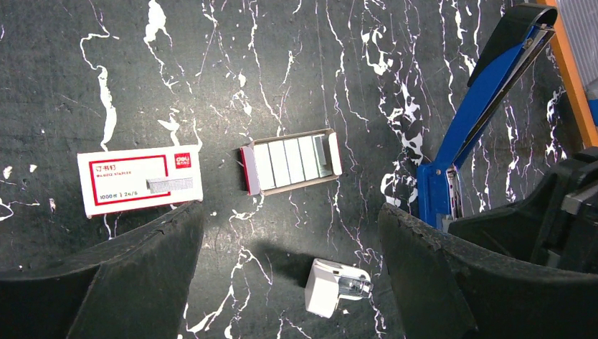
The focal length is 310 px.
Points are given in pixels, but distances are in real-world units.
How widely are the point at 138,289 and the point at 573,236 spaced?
0.707 feet

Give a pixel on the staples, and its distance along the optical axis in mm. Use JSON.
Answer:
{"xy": [290, 161], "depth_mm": 245}

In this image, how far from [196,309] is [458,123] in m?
0.259

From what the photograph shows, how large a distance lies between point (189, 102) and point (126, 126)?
4.4 cm

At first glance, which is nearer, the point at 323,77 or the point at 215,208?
the point at 215,208

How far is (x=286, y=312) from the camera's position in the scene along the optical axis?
10.01 inches

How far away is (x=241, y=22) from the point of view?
23.2 centimetres

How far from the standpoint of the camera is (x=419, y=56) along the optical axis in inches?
12.17

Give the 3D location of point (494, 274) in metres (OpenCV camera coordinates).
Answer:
(0.041, 0.022, 0.065)

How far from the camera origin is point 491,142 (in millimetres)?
362

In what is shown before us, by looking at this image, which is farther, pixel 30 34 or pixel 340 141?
pixel 340 141

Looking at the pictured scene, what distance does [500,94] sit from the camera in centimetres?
24.0

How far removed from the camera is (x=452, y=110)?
0.332 meters

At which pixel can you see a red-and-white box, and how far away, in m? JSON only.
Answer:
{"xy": [140, 180], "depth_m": 0.191}

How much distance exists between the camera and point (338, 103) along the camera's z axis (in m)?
0.271

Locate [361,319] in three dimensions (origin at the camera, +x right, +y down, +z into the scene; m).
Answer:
(0.058, 0.140, 0.288)

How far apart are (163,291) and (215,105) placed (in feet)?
0.495

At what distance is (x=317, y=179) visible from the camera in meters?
0.254
